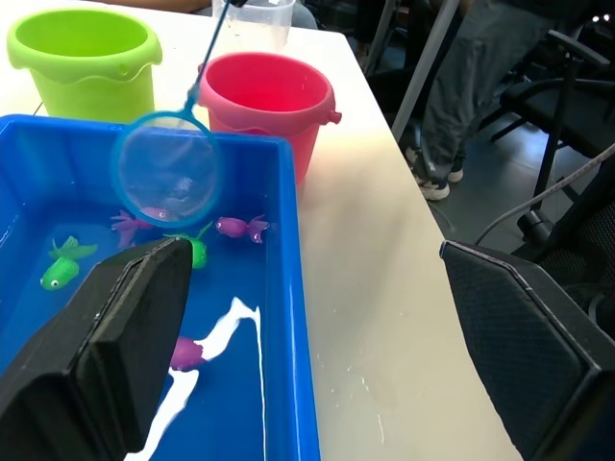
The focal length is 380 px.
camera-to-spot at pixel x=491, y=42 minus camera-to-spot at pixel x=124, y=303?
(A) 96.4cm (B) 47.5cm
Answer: A
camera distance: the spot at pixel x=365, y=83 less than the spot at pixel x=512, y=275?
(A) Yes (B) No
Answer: B
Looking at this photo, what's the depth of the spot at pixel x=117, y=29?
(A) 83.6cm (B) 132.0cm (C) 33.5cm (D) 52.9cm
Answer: C
